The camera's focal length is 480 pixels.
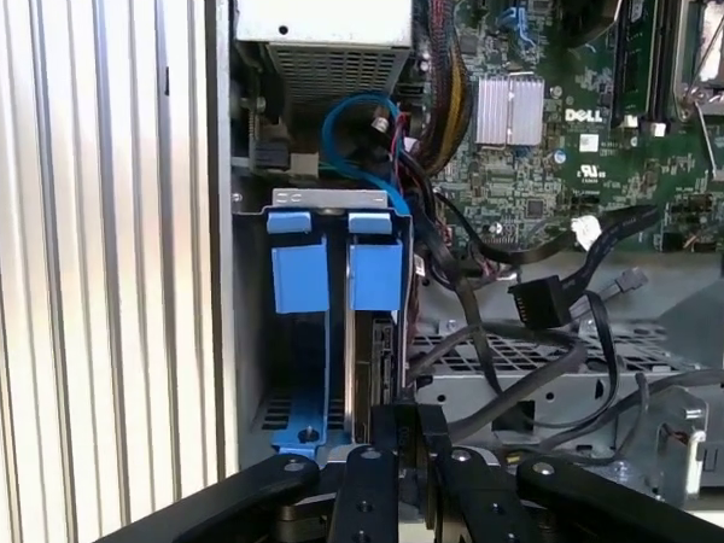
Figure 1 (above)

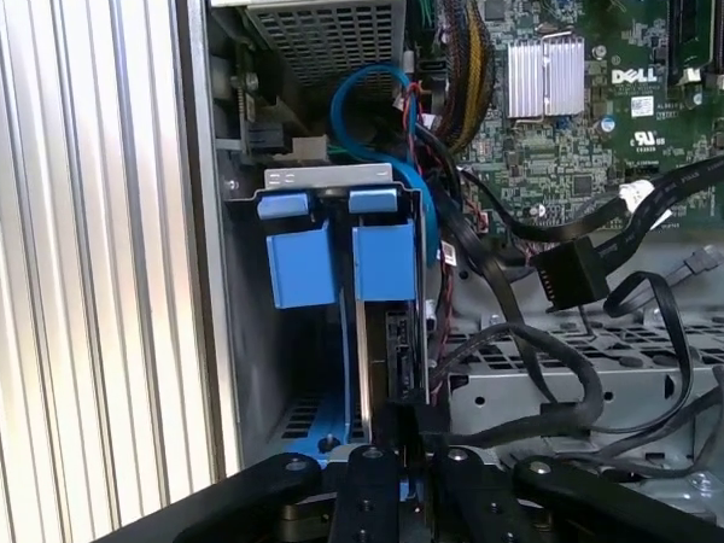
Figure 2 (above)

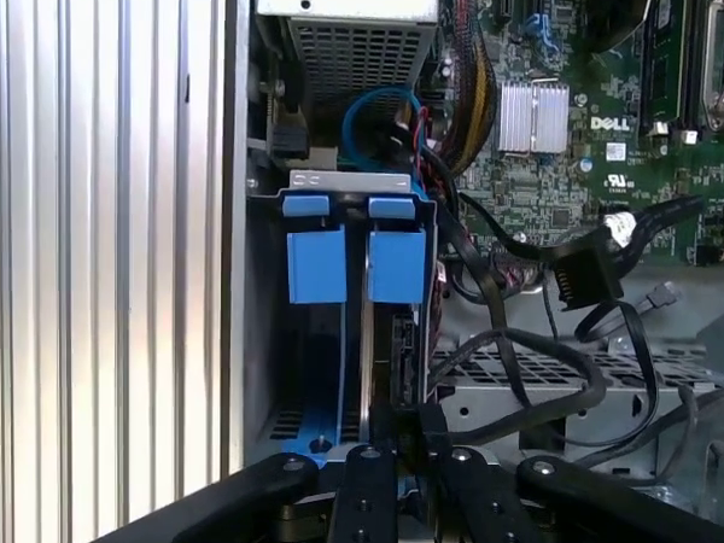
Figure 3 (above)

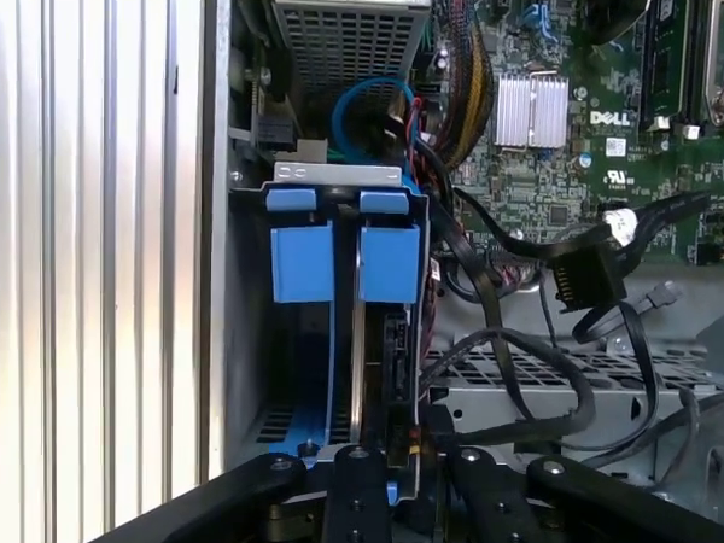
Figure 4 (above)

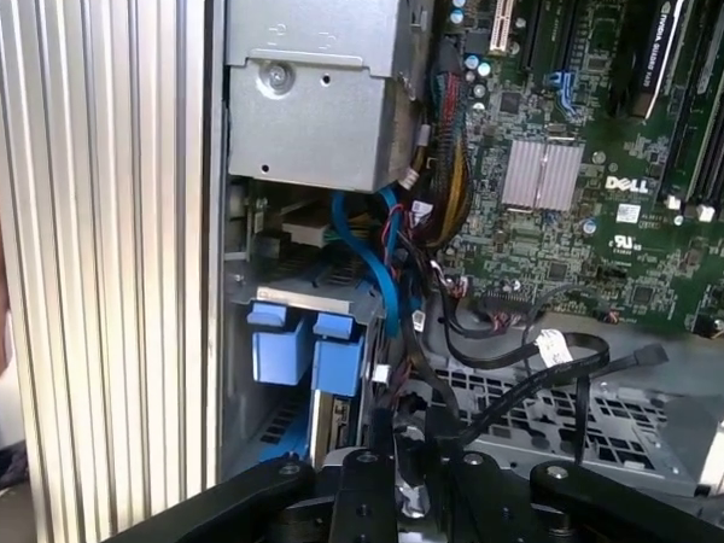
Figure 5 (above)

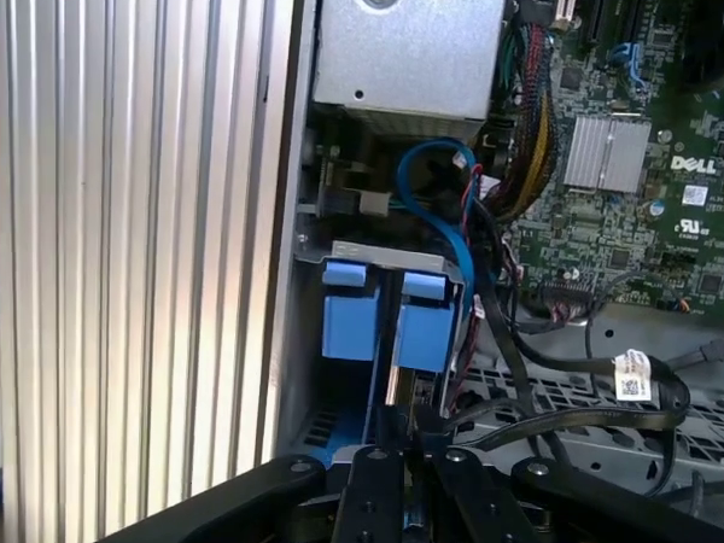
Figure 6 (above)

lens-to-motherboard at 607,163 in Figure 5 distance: 11.8 inches
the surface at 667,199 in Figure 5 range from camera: 11.2 inches
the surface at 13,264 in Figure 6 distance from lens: 15.5 inches
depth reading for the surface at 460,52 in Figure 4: 8.6 inches
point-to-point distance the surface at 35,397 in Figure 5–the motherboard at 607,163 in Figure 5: 21.8 inches
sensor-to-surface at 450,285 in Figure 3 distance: 12.7 inches
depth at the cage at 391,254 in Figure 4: 6.6 inches
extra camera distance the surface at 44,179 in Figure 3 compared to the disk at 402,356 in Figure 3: 5.6 inches
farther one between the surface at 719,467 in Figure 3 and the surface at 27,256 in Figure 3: The surface at 27,256 in Figure 3
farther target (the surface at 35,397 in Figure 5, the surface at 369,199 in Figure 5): The surface at 35,397 in Figure 5
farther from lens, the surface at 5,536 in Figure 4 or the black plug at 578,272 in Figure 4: The surface at 5,536 in Figure 4
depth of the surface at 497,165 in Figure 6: 10.9 inches
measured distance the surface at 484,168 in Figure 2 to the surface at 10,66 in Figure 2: 12.8 inches
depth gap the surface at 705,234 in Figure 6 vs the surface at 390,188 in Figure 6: 1.7 inches
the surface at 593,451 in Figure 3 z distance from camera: 9.0 inches
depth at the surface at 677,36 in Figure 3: 11.1 inches
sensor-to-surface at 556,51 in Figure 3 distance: 12.0 inches
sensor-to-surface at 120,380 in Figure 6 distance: 15.7 inches
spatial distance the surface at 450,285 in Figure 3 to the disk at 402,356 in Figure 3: 5.8 inches
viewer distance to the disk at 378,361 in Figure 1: 7.8 inches
